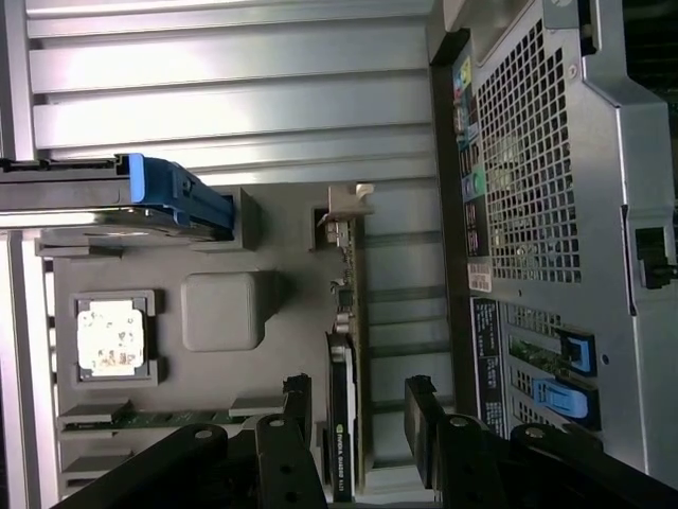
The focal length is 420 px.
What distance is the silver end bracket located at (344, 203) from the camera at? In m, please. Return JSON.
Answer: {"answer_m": 0.174}
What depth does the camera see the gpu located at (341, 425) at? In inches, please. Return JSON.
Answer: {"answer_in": 8.6}
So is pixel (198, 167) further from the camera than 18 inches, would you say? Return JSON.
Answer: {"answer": false}
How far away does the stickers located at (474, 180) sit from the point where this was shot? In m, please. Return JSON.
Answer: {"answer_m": 0.261}
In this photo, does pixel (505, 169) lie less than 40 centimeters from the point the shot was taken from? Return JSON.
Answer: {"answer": true}
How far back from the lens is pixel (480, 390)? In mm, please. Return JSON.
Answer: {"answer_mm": 284}
